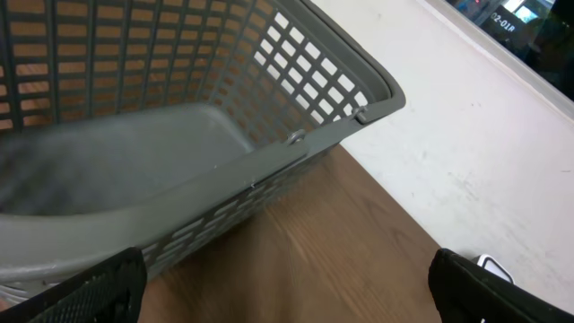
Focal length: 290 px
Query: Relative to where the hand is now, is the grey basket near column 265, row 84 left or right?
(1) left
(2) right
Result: (1)
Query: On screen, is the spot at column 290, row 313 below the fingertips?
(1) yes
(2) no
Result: (1)
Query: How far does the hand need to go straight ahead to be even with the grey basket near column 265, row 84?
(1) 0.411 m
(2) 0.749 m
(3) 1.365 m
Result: (1)
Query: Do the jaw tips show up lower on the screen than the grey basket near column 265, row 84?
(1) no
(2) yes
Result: (2)
